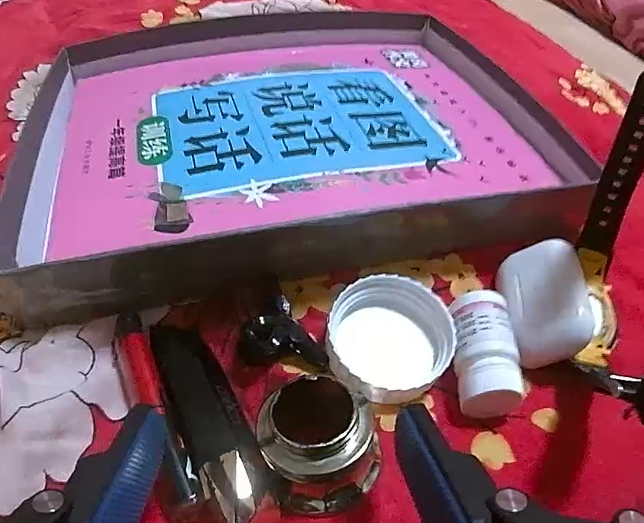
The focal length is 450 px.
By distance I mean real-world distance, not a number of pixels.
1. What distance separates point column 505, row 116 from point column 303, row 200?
around 6.7 inches
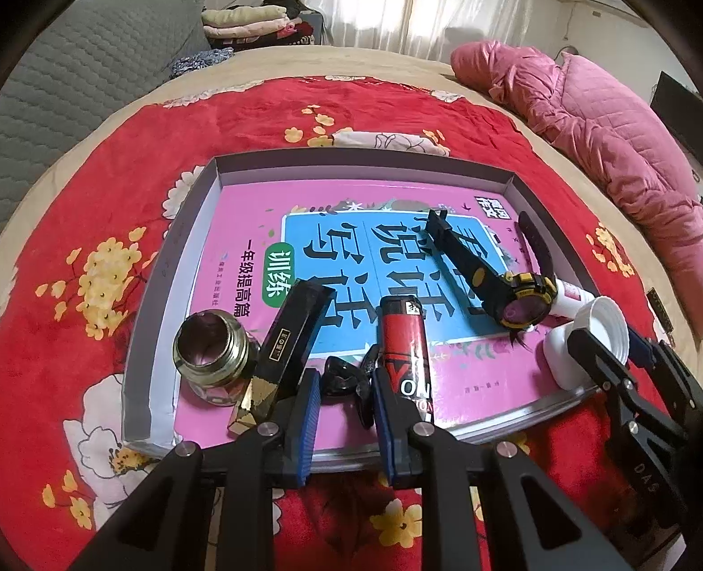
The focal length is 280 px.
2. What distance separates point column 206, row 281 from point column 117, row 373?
around 3.3 inches
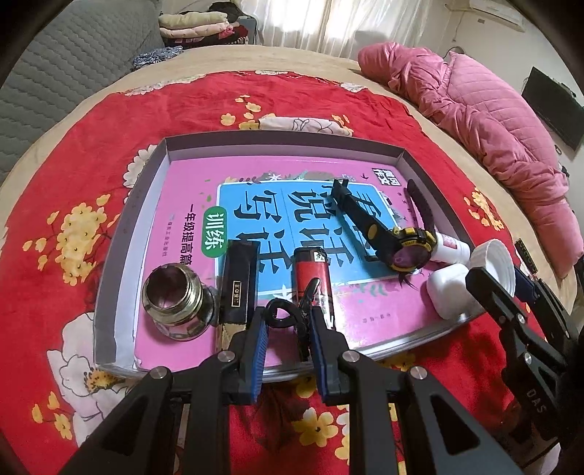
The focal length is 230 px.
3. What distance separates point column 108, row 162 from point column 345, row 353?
around 12.4 inches
